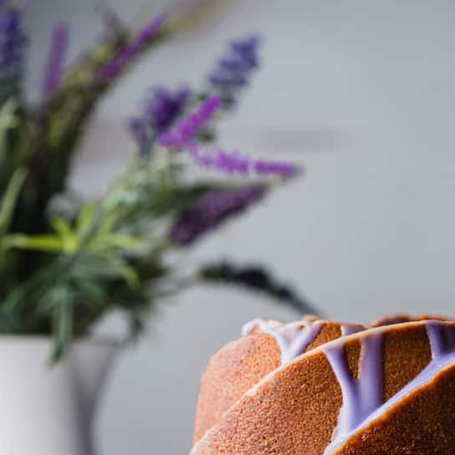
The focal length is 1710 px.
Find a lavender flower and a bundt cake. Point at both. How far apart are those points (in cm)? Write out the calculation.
Lavender flower: pixel (241, 164), depth ~ 105.2 cm
Bundt cake: pixel (421, 425), depth ~ 86.6 cm
Gap across the image ~ 18.7 cm
Depth gap = 105.2 - 86.6 = 18.6 cm
Distance = sqrt(gap across the image**2 + depth gap**2) = sqrt(18.7**2 + 18.6**2) = 26.4 cm
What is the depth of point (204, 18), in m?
1.372
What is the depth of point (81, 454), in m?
1.177
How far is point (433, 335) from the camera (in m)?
0.889
